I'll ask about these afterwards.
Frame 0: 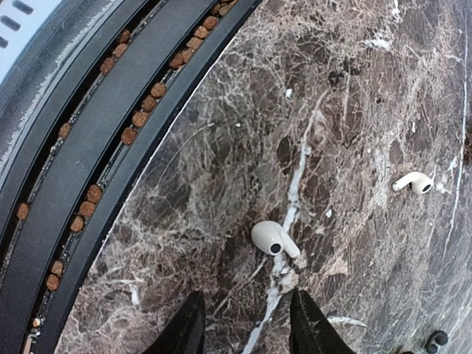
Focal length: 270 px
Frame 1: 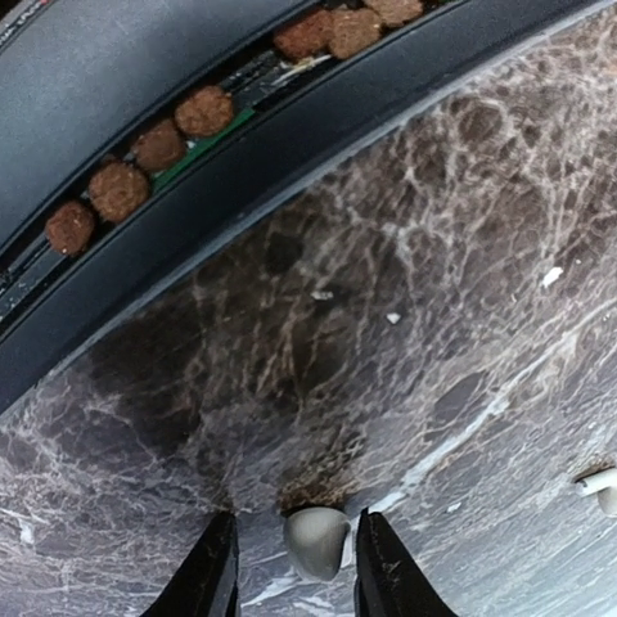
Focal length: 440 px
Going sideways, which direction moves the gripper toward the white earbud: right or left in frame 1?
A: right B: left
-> A: right
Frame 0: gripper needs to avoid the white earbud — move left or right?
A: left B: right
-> A: left
